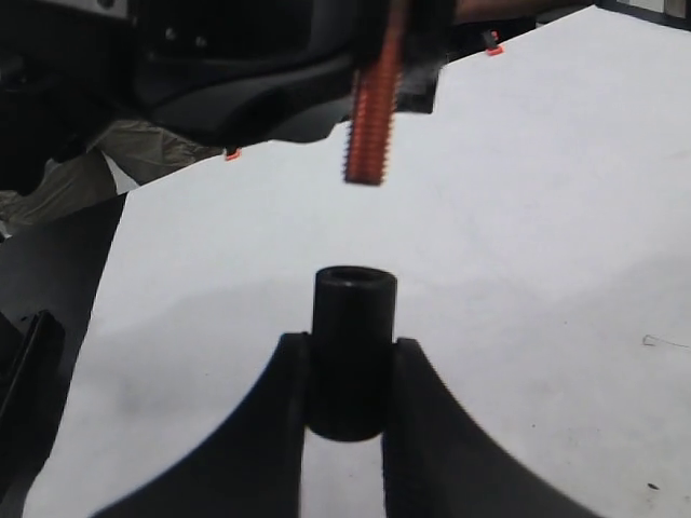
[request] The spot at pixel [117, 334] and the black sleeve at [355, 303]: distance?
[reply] Around 14.4 inches.
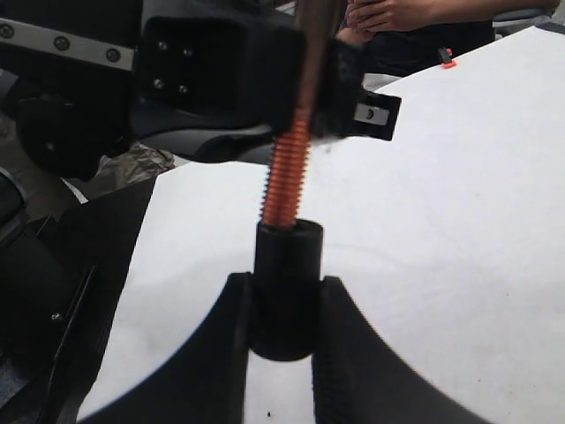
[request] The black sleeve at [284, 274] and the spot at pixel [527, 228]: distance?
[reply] Around 10.8 inches.
